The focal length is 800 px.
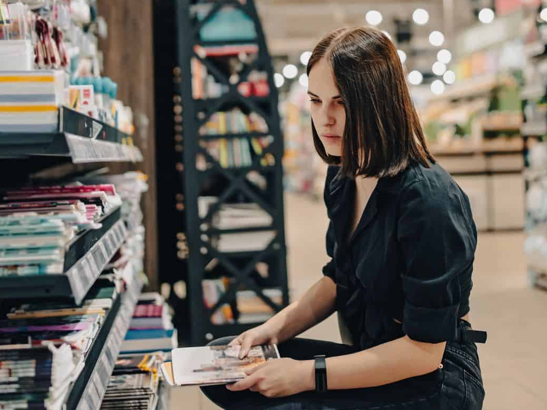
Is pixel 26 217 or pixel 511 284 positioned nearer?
pixel 26 217

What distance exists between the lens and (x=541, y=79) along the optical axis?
20.2 ft

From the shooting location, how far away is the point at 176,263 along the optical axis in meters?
5.43

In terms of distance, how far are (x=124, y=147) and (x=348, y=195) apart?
1.41 m

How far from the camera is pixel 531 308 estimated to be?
221 inches

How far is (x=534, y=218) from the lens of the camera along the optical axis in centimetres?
647

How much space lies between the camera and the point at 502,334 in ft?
15.9

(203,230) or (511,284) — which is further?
(511,284)

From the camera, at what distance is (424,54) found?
2261cm

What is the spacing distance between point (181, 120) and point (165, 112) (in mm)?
301

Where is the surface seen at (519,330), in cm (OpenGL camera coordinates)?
(154, -78, -495)

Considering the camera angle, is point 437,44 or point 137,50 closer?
point 137,50

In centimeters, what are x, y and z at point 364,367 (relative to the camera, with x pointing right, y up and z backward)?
(21, -37, -182)

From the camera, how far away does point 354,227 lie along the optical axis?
2.13 meters

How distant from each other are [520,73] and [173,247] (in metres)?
6.67

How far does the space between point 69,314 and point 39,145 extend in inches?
31.2

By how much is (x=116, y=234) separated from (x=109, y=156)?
1.34 ft

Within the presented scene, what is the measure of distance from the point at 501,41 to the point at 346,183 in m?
11.0

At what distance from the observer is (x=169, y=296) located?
551 centimetres

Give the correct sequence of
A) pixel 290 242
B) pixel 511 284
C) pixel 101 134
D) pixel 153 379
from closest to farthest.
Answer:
1. pixel 101 134
2. pixel 153 379
3. pixel 511 284
4. pixel 290 242

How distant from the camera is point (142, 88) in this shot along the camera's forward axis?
5.03 metres

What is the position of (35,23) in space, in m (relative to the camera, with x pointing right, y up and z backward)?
(-0.71, 0.54, -2.43)

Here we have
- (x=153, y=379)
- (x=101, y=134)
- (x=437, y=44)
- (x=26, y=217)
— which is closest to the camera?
(x=26, y=217)
